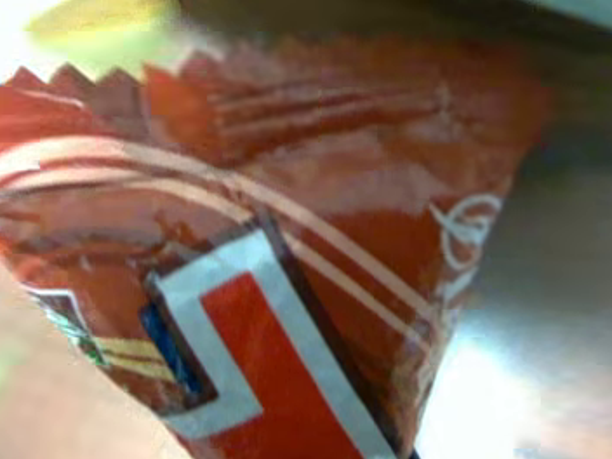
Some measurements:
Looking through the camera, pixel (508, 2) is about 6.5cm away.
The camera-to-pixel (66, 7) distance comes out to 8.4cm.
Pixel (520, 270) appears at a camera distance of 8.3cm.
